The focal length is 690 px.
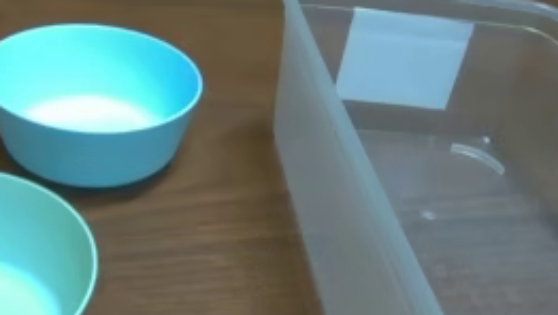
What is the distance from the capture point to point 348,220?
27.0 centimetres

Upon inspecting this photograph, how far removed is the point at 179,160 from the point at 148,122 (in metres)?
0.041

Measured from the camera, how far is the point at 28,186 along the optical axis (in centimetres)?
29.3

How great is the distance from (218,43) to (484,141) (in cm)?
21.8

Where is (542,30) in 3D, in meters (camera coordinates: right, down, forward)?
(0.164, -0.079, 0.439)

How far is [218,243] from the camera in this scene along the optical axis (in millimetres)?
357

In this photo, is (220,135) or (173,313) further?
(220,135)

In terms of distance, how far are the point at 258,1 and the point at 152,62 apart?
21.1 cm

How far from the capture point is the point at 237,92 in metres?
0.494

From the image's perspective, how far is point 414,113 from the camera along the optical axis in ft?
1.550

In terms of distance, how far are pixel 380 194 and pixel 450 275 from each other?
0.145 m

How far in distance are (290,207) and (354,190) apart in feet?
0.453

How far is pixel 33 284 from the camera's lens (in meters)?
0.299

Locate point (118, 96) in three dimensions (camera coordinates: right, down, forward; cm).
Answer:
(-10.3, -3.8, 44.3)

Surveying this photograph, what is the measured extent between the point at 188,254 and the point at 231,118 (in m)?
0.139

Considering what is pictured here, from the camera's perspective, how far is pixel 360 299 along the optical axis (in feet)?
0.861

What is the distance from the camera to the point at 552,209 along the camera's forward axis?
1.379 ft

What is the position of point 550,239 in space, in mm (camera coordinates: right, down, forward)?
(160, 49, 408)

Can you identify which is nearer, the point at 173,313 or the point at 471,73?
the point at 173,313

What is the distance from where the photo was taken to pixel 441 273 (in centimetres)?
36.8

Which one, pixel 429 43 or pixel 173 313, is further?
pixel 429 43
